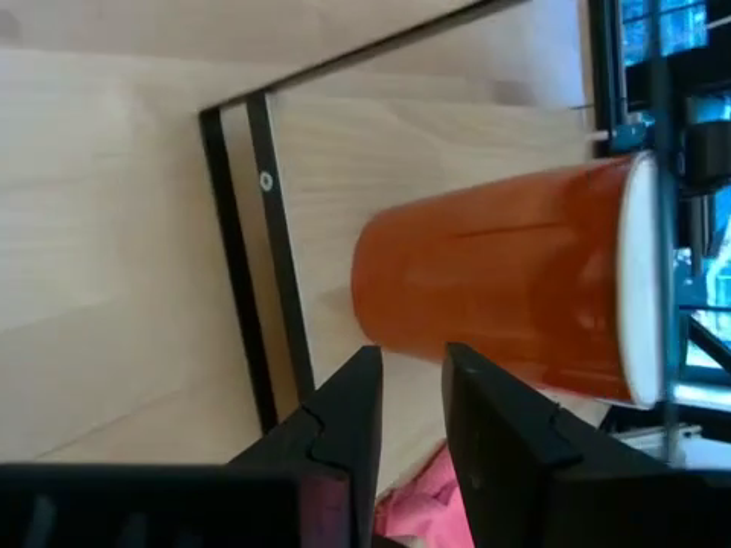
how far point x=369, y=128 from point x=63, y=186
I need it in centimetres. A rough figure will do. Approximately 14 cm.
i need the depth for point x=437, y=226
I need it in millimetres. 215 mm or so.
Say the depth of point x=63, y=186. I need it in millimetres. Somewhere near 185 mm.
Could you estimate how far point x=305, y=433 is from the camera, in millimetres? It's roughly 65 mm from the lens.
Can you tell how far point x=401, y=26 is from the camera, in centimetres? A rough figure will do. The depth is 34 cm.
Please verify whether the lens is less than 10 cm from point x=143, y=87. no
